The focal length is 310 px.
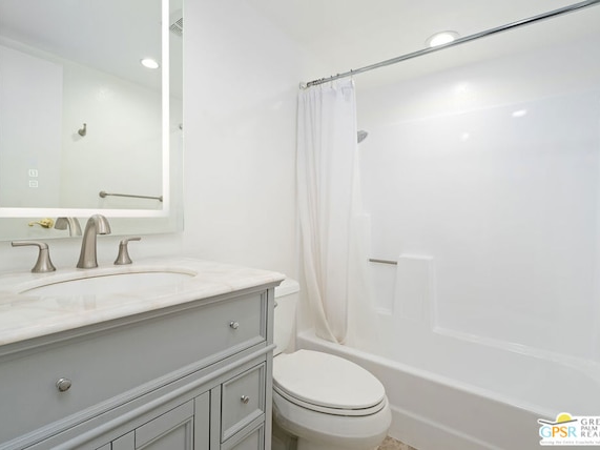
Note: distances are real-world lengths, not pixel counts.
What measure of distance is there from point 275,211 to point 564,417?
1.58m

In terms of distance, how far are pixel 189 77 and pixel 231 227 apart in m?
0.72

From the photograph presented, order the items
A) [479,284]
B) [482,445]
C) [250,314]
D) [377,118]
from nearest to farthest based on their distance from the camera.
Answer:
1. [250,314]
2. [482,445]
3. [479,284]
4. [377,118]

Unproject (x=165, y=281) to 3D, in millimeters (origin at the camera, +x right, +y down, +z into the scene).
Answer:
(-479, 200, 1084)

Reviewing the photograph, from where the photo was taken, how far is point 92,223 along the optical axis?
3.32ft

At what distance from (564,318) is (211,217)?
6.82 ft

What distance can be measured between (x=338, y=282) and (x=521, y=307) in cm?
117

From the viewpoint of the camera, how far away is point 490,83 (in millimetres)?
2057

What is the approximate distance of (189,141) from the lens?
1.35m

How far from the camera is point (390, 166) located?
2417 mm

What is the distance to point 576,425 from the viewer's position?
1.21 metres

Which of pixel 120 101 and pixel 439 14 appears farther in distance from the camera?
pixel 439 14

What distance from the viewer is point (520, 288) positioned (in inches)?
75.6

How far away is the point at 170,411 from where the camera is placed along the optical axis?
0.71 m

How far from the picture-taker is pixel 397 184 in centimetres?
238

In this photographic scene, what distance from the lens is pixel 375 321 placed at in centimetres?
180

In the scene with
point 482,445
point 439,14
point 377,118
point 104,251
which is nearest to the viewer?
point 104,251

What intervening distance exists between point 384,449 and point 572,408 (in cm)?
95

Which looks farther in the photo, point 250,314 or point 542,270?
point 542,270

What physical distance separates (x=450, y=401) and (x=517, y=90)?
1.89 meters

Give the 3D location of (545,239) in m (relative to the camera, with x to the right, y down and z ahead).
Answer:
(1.48, 0.09, 1.86)

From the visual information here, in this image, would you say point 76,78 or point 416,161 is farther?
point 416,161

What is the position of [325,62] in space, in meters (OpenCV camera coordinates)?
(0.18, -1.16, 2.18)
